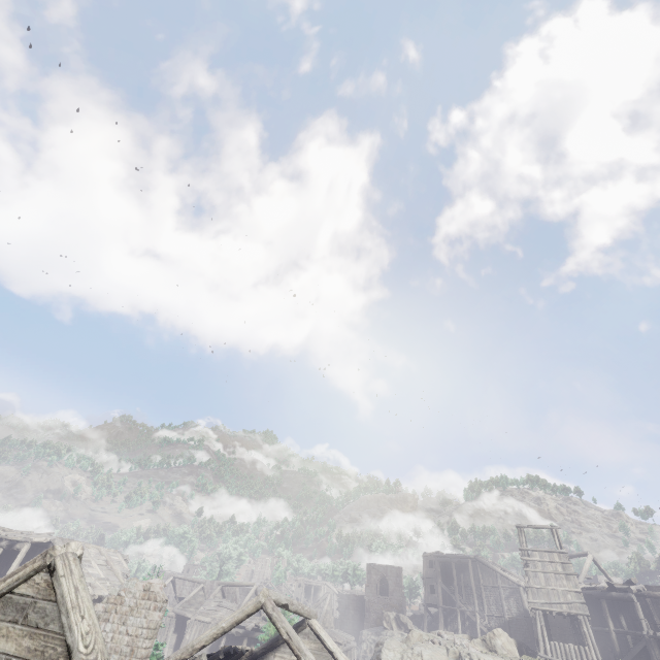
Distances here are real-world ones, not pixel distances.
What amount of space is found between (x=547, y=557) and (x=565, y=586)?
6.32ft

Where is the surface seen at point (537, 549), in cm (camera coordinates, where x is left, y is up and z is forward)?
(-1680, -1772, 2669)

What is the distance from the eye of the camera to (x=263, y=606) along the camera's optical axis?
1248cm

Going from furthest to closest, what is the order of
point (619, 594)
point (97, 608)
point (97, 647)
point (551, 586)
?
point (619, 594), point (551, 586), point (97, 608), point (97, 647)

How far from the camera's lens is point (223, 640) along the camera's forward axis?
32469 mm

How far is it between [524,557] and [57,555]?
1281 inches

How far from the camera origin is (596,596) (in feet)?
90.9

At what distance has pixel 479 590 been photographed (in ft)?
139

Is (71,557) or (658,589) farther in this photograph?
(658,589)

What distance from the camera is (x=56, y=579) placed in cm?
584

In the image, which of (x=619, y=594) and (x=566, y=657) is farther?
(x=619, y=594)

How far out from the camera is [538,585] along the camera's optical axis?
2541 cm

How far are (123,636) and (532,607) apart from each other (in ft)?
89.8

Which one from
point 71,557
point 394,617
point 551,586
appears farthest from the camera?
point 394,617

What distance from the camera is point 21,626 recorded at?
5.53 meters

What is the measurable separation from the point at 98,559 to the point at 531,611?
3570cm

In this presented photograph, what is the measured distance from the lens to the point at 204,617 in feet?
118

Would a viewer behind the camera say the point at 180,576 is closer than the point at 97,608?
No

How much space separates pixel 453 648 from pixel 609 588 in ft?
53.0

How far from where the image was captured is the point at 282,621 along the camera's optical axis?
12031 mm

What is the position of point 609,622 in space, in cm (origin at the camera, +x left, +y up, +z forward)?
(-2238, -2337, 2638)

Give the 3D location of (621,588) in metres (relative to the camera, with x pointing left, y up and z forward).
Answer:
(-24.11, -21.38, 27.31)

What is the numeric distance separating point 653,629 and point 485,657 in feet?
57.6
